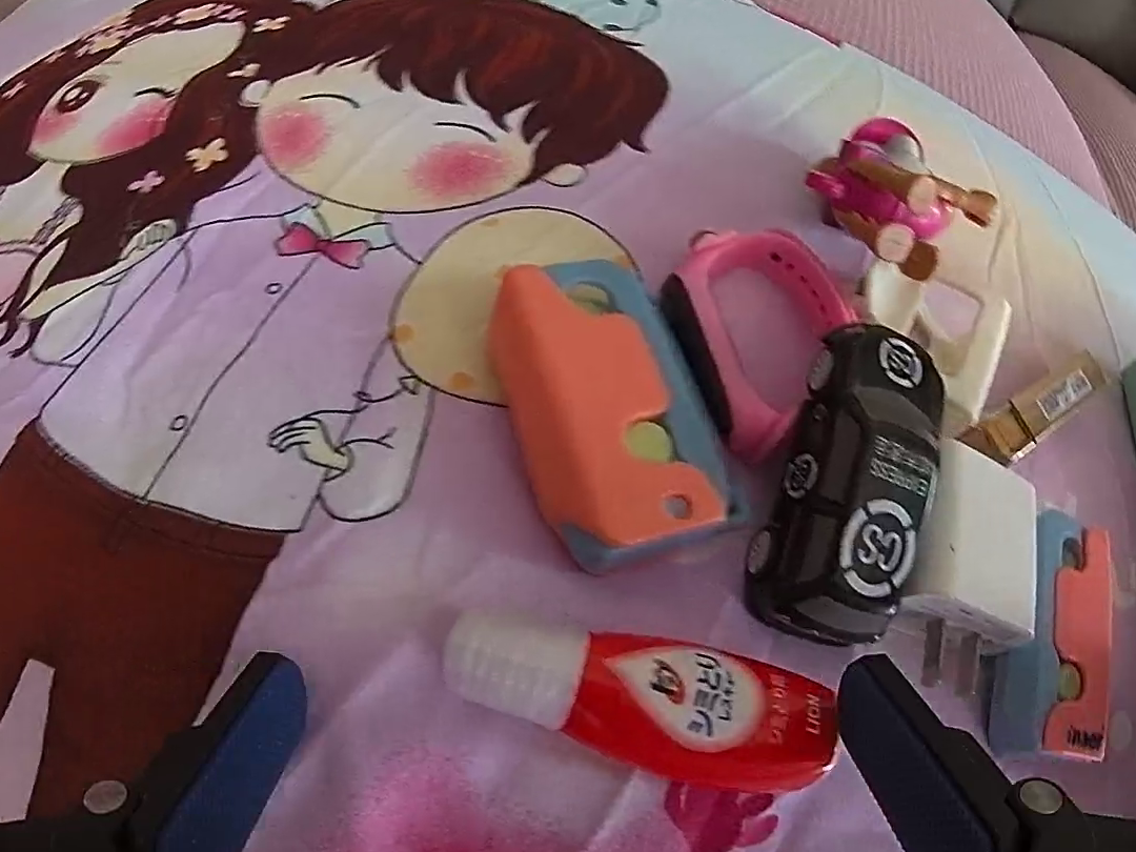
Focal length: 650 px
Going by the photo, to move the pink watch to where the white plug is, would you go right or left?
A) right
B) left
A) right
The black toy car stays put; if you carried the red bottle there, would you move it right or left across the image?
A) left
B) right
B) right
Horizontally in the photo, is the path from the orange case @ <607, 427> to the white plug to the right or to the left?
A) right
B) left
A) right
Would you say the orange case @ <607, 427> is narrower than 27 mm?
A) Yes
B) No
B) No
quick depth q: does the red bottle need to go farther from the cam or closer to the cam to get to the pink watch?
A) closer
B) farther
B) farther
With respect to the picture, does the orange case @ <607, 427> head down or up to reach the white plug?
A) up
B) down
B) down
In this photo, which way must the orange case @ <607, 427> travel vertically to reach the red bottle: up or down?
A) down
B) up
A) down
